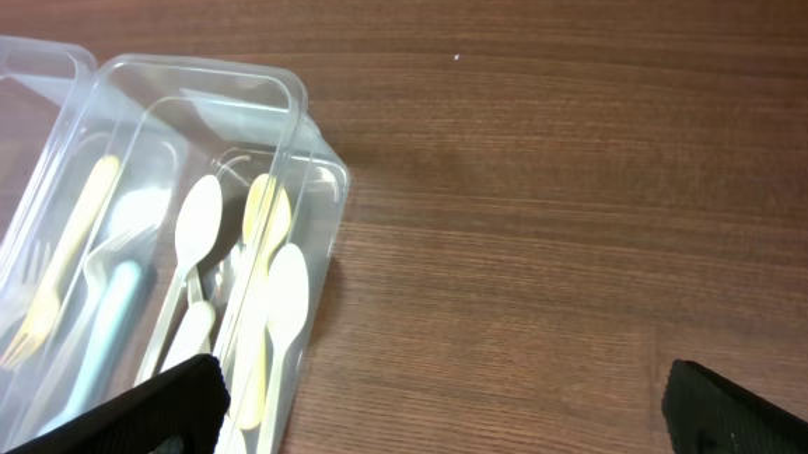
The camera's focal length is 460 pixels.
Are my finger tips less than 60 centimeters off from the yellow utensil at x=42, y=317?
yes
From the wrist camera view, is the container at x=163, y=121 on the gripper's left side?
yes
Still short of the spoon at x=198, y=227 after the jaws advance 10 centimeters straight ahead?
yes
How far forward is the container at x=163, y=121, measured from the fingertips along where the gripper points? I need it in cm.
approx. 21.6 centimeters
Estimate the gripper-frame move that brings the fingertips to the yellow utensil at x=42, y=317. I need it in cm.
28.4 centimeters left / 12.7 centimeters down / 18.4 centimeters forward
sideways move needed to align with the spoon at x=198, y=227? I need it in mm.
167 millimeters left
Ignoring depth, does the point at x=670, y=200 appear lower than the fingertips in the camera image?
no
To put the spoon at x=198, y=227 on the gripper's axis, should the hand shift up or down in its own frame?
down
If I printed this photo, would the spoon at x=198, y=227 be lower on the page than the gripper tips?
no
